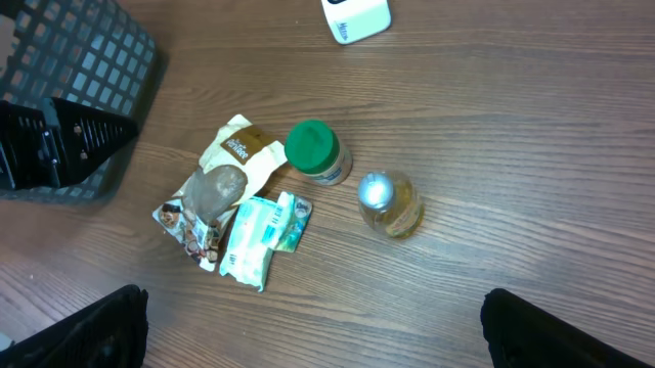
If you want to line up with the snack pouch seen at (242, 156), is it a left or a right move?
From what I can see, left.

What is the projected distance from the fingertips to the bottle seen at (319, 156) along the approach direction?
0.303 metres along the approach axis.

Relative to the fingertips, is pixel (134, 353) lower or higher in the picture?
Pixel (134, 353) is lower in the picture.

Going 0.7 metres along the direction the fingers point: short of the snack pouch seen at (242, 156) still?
No

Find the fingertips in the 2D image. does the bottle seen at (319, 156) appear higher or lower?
In the 2D image, the bottle seen at (319, 156) appears higher than the fingertips.

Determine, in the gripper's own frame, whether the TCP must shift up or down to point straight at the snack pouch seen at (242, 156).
Shift down.

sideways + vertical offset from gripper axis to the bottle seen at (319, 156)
Go 0.008 metres left and 0.067 metres down.

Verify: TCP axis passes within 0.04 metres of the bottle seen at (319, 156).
No

